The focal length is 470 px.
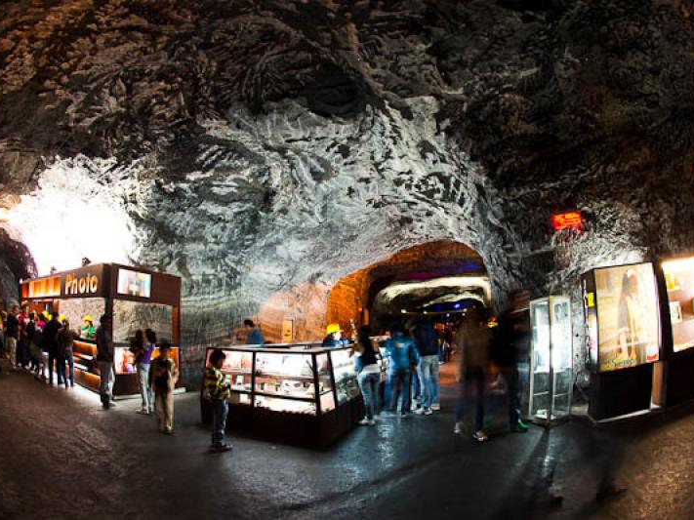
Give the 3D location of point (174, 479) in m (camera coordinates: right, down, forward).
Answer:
(-1.88, 2.39, 5.02)

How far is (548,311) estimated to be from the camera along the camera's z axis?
705 centimetres

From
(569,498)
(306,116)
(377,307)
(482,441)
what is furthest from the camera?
(377,307)

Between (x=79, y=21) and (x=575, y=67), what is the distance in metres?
7.53

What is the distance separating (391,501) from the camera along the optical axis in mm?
4436

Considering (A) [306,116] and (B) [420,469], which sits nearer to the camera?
(B) [420,469]

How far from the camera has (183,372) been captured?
41.9 feet

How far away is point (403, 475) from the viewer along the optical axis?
517 cm

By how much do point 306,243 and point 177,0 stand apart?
8.85m

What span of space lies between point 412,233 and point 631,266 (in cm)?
841

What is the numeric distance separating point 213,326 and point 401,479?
1038cm

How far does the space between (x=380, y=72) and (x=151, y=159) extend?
19.1 feet

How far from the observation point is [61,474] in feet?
16.4

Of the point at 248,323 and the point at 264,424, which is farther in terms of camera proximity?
the point at 248,323

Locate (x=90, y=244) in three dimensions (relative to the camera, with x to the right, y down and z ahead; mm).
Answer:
(-7662, -466, 13654)

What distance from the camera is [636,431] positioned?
5963 millimetres

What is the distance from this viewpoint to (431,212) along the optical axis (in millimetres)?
12595

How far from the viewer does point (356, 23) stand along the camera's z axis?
24.1 ft

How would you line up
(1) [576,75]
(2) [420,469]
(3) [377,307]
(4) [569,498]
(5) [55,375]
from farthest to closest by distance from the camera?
(3) [377,307] > (5) [55,375] > (1) [576,75] > (2) [420,469] > (4) [569,498]

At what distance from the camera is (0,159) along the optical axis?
955 centimetres

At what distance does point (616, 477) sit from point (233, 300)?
12053mm

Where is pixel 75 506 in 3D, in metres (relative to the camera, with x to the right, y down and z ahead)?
(-2.51, 2.28, 4.22)
